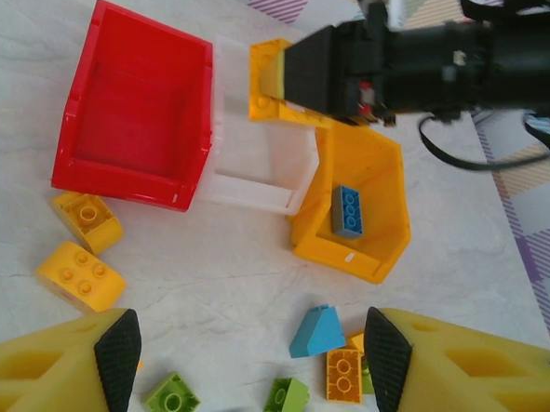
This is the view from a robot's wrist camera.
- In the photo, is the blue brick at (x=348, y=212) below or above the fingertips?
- above
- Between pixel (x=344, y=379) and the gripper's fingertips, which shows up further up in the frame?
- the gripper's fingertips
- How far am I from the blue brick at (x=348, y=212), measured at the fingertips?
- about 380 millimeters
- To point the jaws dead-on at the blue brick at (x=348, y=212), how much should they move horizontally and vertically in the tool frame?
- 122 millimeters to the right and 151 millimeters down
